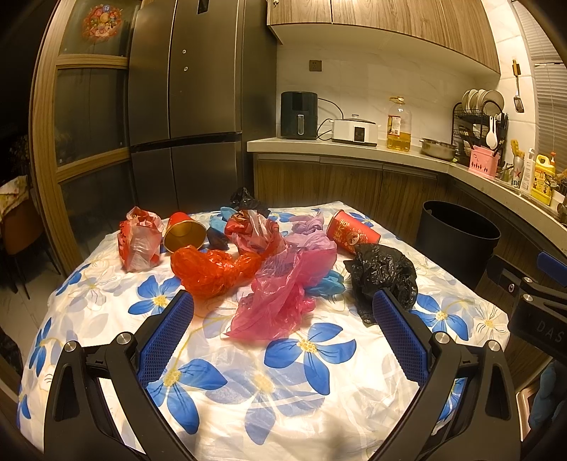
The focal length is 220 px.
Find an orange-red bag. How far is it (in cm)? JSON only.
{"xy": [207, 274], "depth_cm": 23.3}
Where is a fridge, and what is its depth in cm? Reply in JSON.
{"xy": [201, 76], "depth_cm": 72.8}
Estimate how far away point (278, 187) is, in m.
1.044
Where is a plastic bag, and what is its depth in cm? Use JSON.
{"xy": [376, 268], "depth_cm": 25.1}
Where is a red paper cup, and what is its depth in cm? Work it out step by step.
Position in the image: (345, 229)
Endpoints: (343, 248), (360, 222)
Size in pixels = √((360 - 343)² + (248 - 222)²) = 31 px
Actual size ≈ 5.3 cm
Depth = focal length · actual size / size in pixels = 220 · 5.3 / 31 = 37.6 cm
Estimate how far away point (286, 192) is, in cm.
104.4
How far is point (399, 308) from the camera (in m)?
0.088
